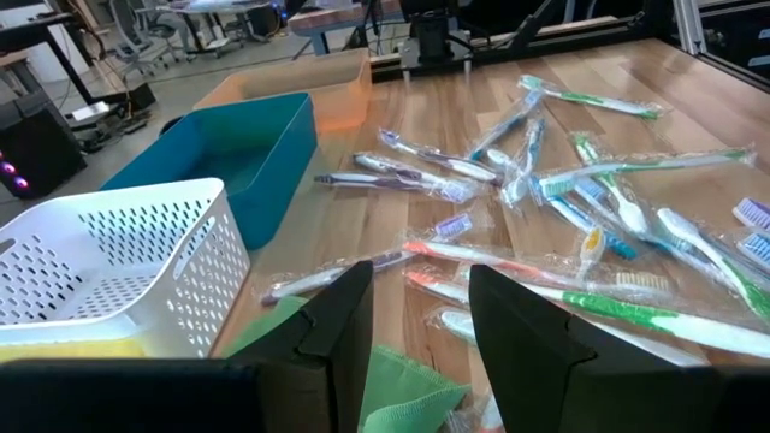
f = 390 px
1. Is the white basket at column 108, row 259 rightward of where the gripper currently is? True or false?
False.
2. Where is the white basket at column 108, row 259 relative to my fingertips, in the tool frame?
11.3 inches left, 4.4 inches down, 9.7 inches forward.
